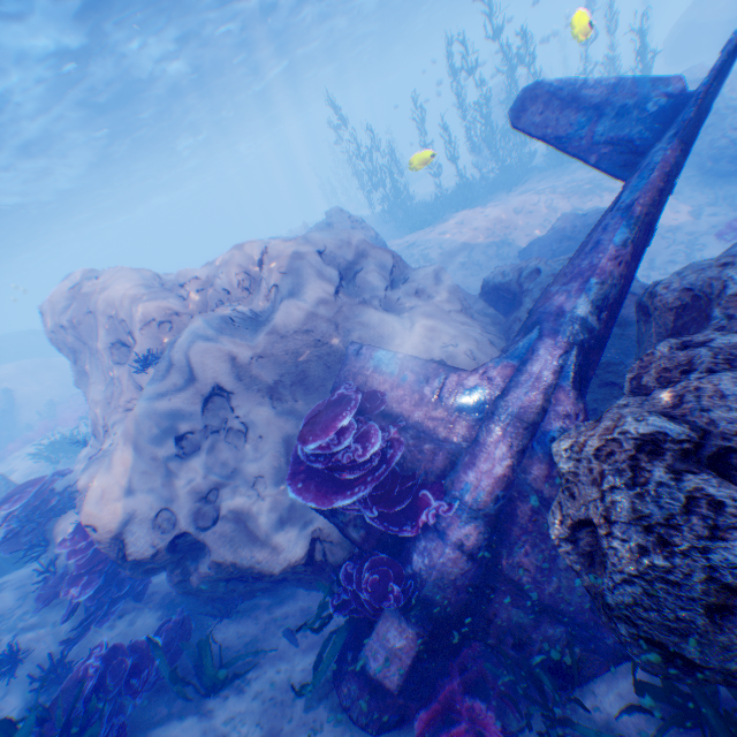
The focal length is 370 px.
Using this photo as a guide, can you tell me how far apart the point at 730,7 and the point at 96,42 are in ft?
112

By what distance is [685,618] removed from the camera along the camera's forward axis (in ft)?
6.91

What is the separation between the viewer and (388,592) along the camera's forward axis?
171 inches

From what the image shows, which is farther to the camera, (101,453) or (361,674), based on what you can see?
(101,453)

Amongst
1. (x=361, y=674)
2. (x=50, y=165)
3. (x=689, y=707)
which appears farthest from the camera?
(x=50, y=165)

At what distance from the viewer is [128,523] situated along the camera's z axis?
5910 millimetres

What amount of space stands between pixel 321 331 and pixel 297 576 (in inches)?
168

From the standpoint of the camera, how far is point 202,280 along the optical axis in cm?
892

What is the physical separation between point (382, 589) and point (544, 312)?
3901 millimetres

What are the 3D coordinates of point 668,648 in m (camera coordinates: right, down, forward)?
(1.78, 1.66, 2.18)

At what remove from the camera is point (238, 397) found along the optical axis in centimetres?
639

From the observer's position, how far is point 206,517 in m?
5.88

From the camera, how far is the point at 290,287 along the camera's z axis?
6805 millimetres

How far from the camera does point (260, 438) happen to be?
6.16 m

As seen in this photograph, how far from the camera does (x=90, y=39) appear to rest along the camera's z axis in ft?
46.3

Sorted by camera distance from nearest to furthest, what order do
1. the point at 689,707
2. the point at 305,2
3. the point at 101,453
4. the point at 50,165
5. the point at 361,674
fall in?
1. the point at 689,707
2. the point at 361,674
3. the point at 101,453
4. the point at 305,2
5. the point at 50,165

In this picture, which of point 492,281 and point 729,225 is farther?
point 729,225

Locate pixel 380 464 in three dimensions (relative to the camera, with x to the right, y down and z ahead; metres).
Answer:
(0.15, 1.21, 4.66)

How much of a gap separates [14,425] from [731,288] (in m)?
32.4

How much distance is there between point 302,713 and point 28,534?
7.13m

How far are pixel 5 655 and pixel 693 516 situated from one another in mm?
9712

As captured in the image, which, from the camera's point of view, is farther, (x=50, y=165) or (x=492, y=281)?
(x=50, y=165)

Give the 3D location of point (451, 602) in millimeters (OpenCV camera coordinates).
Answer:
(986, 2767, 4352)
